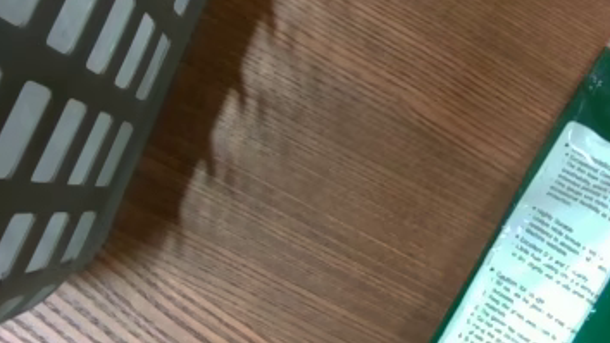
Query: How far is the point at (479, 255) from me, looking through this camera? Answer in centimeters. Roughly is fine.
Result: 25
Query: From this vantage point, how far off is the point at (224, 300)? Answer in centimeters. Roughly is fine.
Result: 27
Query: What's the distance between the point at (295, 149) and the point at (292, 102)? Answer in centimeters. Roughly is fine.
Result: 2
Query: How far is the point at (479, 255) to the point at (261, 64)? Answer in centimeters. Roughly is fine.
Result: 14
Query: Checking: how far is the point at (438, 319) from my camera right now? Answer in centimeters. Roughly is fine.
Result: 25
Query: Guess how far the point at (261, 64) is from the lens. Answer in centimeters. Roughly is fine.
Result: 27
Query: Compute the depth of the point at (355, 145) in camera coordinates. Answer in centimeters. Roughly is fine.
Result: 26
